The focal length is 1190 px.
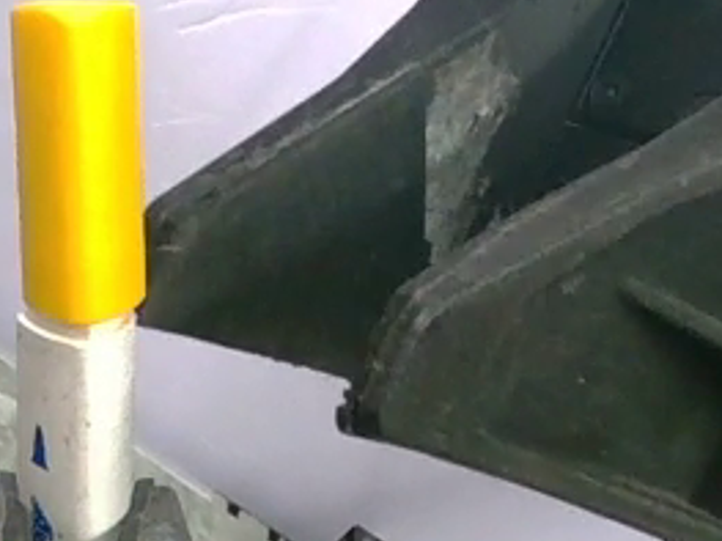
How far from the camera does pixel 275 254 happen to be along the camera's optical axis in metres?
0.145

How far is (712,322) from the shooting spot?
0.144 meters

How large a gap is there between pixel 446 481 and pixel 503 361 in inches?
24.16

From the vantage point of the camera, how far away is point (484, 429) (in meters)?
0.118

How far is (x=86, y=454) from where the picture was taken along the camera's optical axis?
116 mm

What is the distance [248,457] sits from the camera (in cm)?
70.5

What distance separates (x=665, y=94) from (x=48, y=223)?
107mm

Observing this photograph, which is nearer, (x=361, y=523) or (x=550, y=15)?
(x=550, y=15)

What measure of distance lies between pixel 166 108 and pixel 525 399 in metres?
0.530

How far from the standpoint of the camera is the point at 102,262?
0.370ft

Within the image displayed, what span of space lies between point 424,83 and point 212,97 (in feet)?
1.578

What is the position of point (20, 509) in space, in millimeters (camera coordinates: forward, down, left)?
(120, 25, 36)

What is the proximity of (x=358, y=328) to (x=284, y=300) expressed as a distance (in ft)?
0.057

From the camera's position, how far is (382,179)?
0.157m

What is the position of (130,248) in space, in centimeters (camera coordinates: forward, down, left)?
(11.5, -0.2, 2.3)

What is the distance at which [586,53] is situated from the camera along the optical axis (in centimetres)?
18.8

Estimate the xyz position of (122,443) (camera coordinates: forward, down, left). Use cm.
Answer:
(12.0, 1.8, 2.5)

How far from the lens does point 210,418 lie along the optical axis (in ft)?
2.279

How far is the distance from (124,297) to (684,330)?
64 mm
